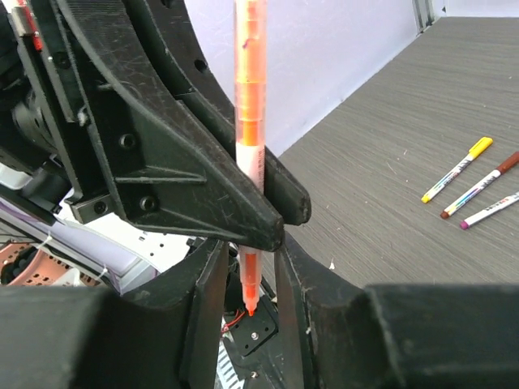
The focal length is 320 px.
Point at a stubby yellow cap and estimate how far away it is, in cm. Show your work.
Position in the image: (485, 141)
Edges: (470, 155), (490, 138)
Apparent span = √((490 − 470)² + (155 − 138)²) = 26 px
Physical span ≈ 3.9 cm
Distance = focal length × physical span / apparent span = 320 × 3.9 / 26 = 48.0 cm
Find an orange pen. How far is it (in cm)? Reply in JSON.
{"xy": [253, 101], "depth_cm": 10.2}
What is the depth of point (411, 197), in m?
0.498
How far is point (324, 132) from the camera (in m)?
0.714
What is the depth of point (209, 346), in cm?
8.9
